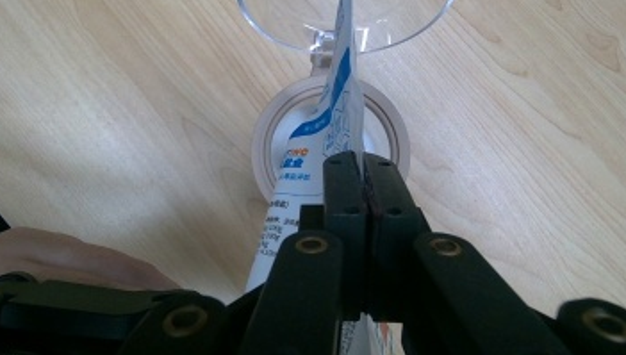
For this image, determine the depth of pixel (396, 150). 19.4 cm
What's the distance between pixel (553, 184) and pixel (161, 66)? 30.7 cm
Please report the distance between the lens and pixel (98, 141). 27.9 cm
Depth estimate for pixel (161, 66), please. 28.2 cm
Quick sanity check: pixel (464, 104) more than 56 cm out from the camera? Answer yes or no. no
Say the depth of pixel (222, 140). 28.2 cm
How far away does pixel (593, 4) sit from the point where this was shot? 29.6 cm
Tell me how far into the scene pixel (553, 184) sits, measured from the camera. 29.1 cm
